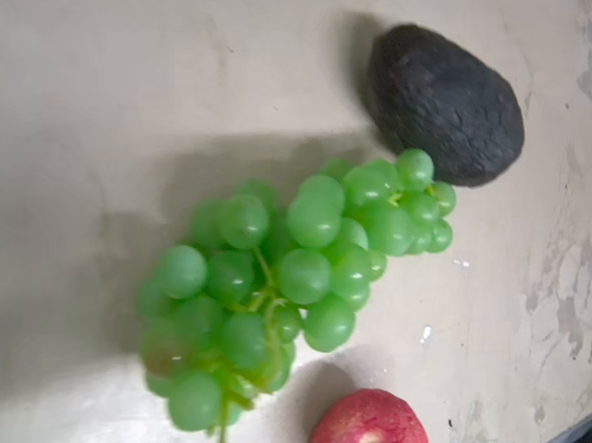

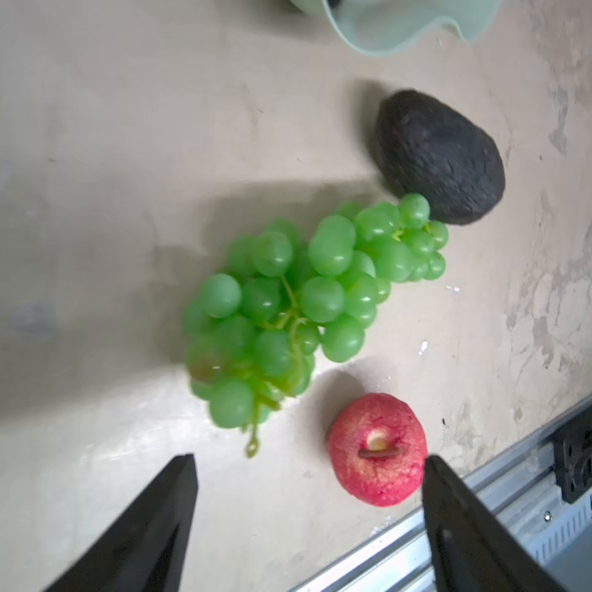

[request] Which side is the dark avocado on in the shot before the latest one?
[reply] right
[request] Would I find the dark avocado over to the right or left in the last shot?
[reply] right
